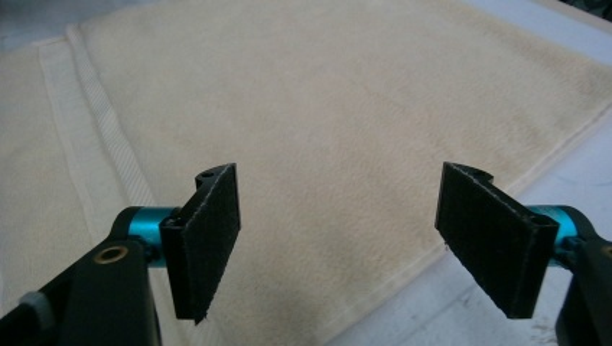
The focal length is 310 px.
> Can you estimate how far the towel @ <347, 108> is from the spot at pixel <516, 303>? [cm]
18.0
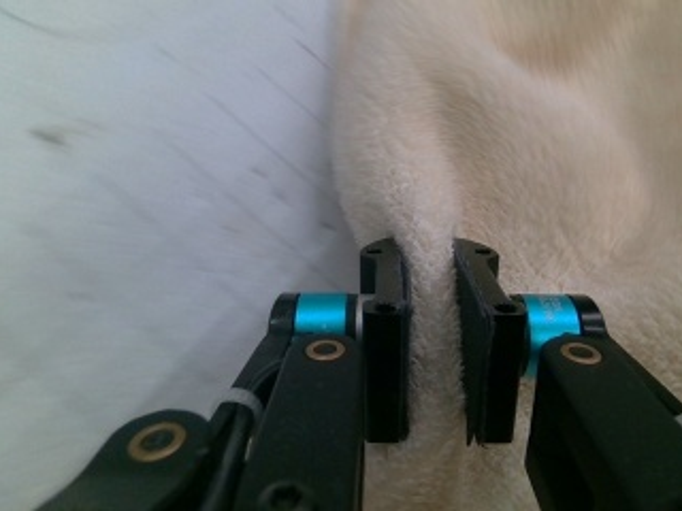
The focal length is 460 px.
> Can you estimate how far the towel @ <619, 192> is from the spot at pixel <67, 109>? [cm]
16.6
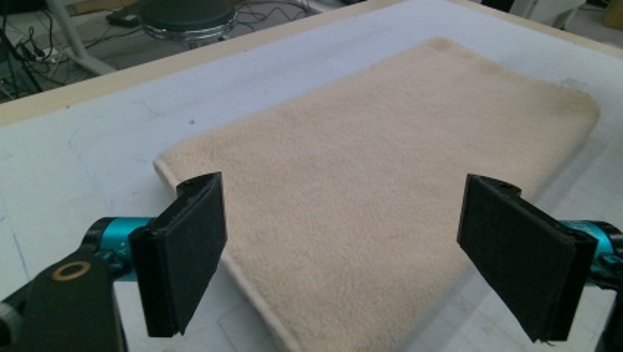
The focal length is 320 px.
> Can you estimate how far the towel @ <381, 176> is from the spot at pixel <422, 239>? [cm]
5.3
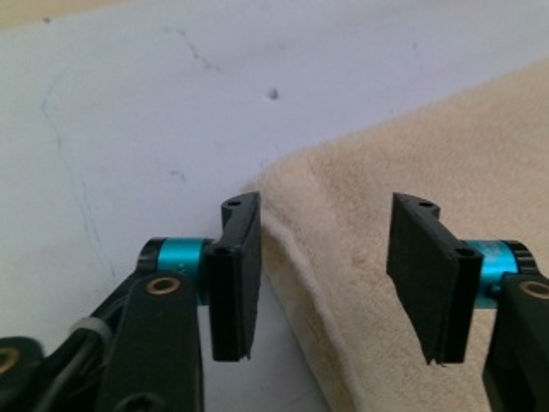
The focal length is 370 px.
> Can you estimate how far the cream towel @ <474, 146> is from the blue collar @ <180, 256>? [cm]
13.9
